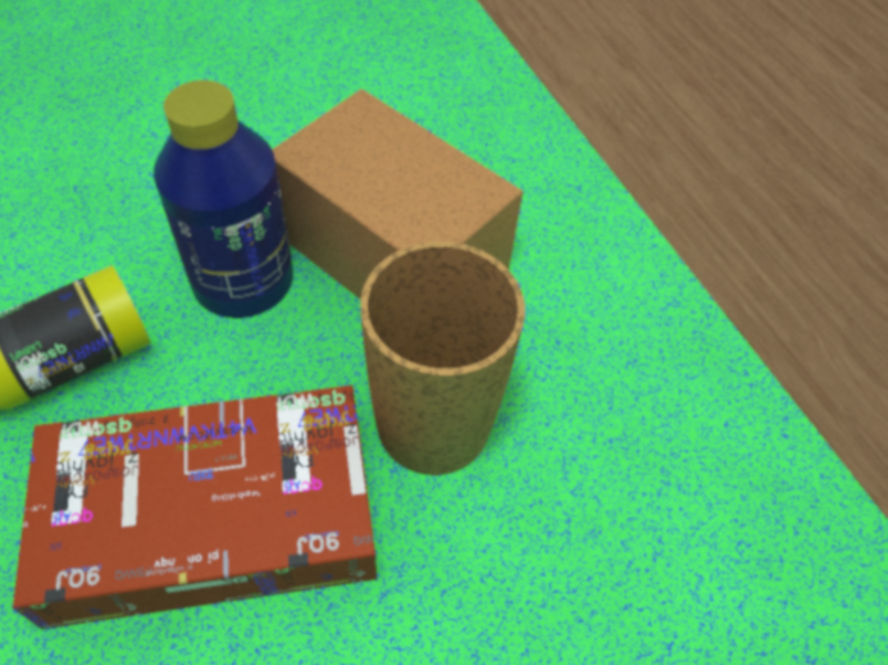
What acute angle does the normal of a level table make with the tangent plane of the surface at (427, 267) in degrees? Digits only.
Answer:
1
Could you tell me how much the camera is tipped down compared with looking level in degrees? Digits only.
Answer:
56
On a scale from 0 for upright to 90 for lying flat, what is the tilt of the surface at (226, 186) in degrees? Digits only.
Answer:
32
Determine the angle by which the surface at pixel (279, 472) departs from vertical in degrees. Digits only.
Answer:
90
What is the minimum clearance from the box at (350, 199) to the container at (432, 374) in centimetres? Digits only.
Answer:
1.1
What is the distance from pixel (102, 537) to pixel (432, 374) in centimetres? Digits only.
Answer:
15.4
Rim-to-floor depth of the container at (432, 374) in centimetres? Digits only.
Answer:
9.5
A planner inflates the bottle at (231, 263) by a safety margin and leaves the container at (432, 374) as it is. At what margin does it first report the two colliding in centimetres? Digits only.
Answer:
7.8
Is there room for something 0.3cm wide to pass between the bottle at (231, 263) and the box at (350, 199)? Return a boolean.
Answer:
True
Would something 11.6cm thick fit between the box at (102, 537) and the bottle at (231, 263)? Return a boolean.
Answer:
False
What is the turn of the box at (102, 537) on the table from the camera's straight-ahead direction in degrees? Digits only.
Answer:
76
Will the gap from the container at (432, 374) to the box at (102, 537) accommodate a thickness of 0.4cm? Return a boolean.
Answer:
True
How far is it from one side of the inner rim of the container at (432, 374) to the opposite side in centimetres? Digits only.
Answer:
5.9
